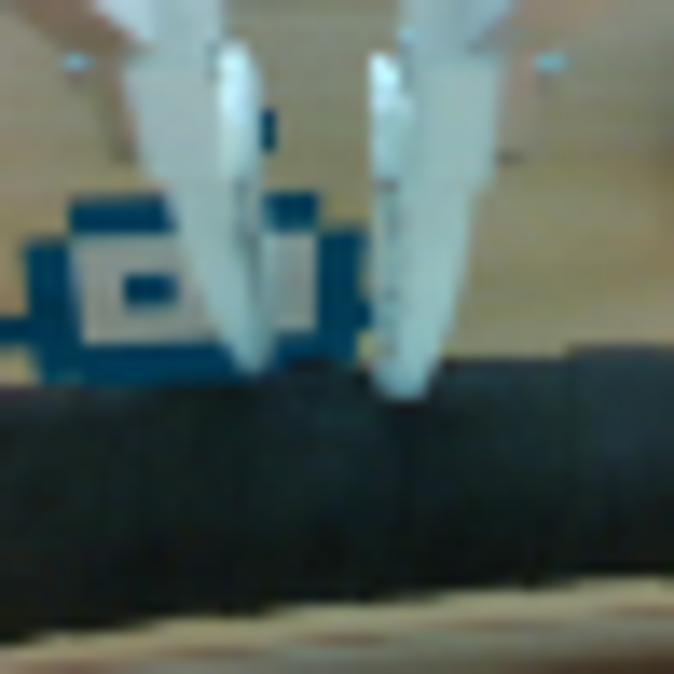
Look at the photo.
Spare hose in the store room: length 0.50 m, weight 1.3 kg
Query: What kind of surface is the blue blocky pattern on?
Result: A tan, wood-like surface
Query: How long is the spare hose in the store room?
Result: 0.50 m
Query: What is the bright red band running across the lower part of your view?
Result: The band across the lower part of the view is black or very dark, not bright red, and I can't tell exactly what it is.
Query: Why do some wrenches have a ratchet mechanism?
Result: A ratchet lets you keep turning a fastener one way without lifting the wrench off and repositioning it after each swing.
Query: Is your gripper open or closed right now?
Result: Open
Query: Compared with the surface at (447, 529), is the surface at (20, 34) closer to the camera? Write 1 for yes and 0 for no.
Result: 0
